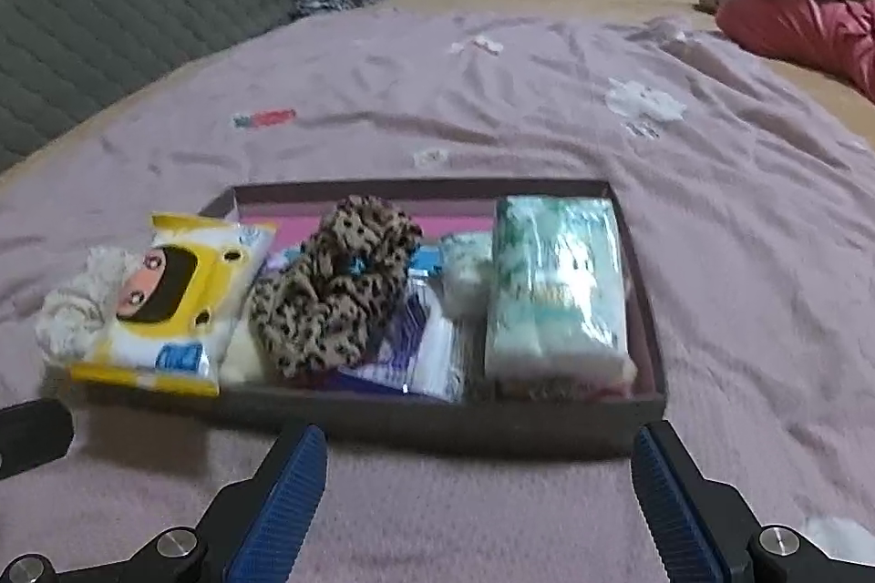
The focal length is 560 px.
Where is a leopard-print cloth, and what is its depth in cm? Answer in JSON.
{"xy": [318, 317], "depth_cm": 23.7}
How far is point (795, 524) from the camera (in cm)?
19.5
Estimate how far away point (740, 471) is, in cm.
22.1
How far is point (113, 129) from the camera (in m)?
0.577
